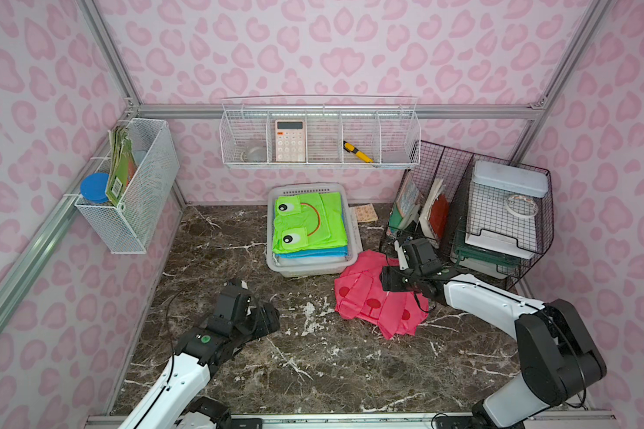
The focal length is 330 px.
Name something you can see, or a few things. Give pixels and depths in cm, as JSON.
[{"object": "white calculator", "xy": [290, 144], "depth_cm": 95.9}, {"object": "tan patterned card", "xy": [364, 213], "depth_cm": 119.1}, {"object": "black wire rack", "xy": [497, 214], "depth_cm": 91.4}, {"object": "books in black rack", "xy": [434, 219], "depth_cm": 107.6}, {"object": "white plastic lidded box", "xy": [498, 215], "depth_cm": 90.7}, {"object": "green booklets in basket", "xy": [124, 162], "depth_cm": 74.3}]
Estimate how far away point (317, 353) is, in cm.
87.4
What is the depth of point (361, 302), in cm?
94.7
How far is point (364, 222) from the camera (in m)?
1.172
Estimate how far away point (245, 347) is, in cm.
88.6
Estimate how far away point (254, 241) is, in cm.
112.3
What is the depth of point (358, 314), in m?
0.925
